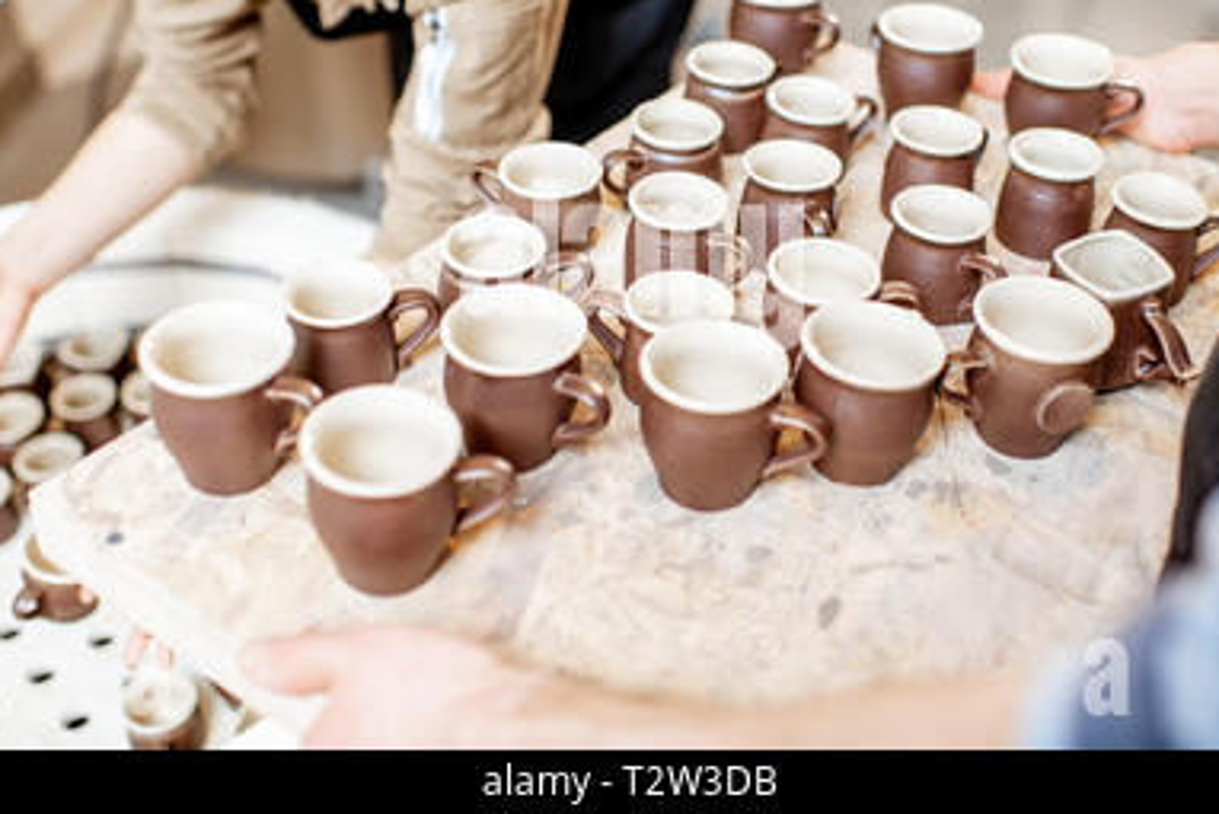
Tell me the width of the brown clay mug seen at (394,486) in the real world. 92 mm.
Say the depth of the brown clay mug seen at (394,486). 860 mm.
